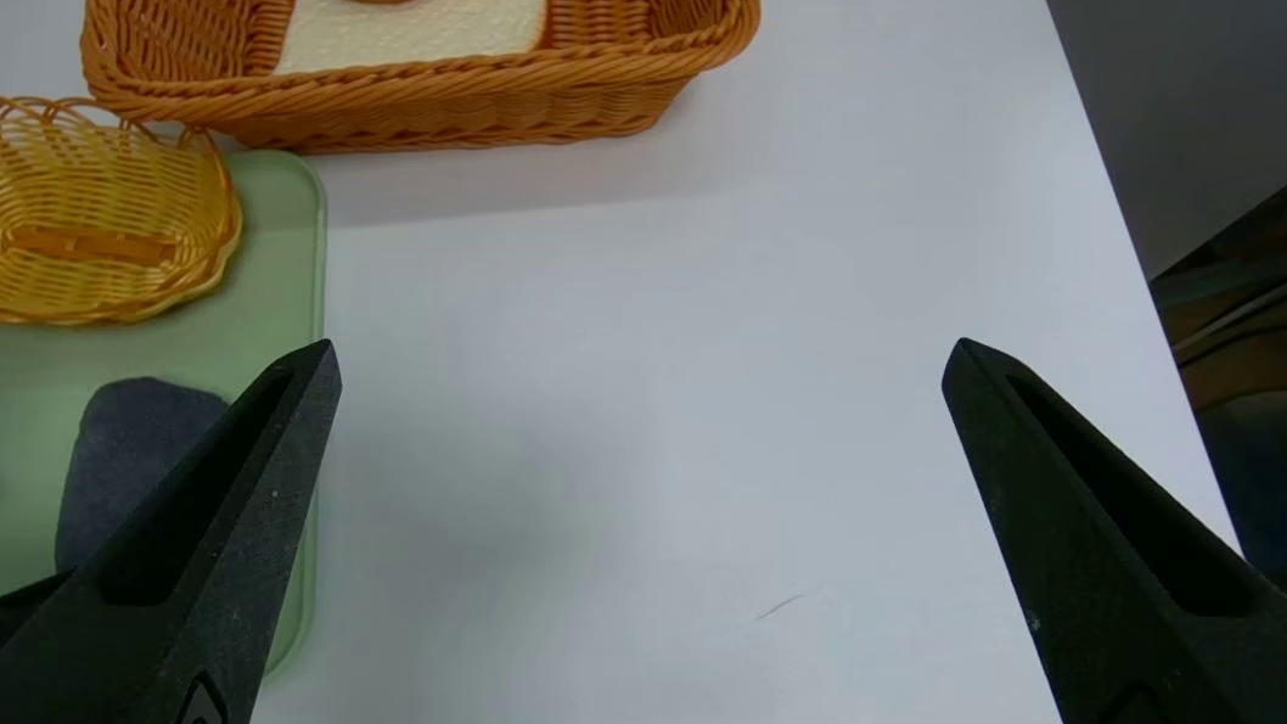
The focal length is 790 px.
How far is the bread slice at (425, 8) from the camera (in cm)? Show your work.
Real size ≈ 12.8 cm
Edges: (291, 17), (545, 1)
Size in the image = sqrt((545 - 291)^2 + (17 - 1)^2) = 255 px
Depth = focal length * real size / size in the image = 790 * 12.8 / 255 = 39.7 cm
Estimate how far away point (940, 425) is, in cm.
36.1
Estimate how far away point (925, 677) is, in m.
0.324
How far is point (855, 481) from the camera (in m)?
0.353
